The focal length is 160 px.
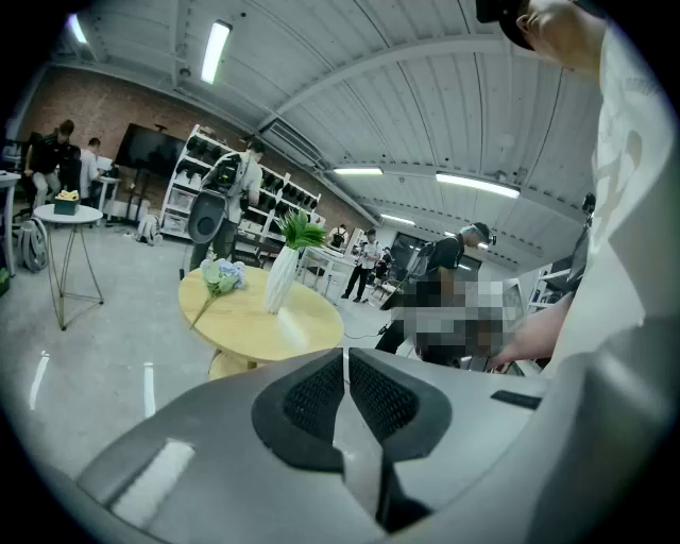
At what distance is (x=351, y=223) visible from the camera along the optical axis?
18.431 ft

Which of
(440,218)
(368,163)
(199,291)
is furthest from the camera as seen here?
(440,218)

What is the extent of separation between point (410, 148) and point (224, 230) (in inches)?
110.69

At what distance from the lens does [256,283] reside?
623mm

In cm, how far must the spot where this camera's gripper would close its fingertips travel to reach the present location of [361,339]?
216.5

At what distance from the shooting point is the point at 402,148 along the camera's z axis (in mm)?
2181

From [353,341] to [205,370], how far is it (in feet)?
5.17

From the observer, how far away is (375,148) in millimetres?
2469

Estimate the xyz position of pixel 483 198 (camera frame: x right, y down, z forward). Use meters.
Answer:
(2.558, -1.292, 2.216)

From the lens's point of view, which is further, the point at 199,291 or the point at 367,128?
the point at 367,128

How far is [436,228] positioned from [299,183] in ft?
13.37

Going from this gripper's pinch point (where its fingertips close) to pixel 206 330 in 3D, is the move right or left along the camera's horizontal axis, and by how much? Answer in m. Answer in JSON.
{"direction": "left", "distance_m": 0.303}

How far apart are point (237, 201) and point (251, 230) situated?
1862mm

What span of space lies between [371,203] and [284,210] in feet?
8.97

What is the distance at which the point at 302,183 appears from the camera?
388.1cm

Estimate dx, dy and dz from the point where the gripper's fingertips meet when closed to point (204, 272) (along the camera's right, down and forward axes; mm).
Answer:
(-406, -44, 272)

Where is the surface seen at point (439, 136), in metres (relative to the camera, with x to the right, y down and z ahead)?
(1.282, -1.765, 1.577)

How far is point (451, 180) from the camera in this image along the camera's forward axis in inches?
72.64

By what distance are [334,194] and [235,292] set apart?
4.88 m

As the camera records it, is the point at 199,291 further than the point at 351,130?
No

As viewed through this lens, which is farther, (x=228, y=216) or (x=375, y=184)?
(x=375, y=184)

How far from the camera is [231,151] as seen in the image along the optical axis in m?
2.08

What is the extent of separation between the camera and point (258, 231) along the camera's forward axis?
122.69 inches

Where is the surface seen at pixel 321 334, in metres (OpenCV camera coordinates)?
(-0.069, 0.211, 0.499)

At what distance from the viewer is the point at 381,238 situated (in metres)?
5.13

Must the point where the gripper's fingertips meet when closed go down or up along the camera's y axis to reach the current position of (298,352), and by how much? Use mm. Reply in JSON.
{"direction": "down", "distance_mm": 157}

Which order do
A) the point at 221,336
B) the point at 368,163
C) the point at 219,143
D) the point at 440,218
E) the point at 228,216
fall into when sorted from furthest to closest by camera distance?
the point at 440,218
the point at 368,163
the point at 219,143
the point at 228,216
the point at 221,336
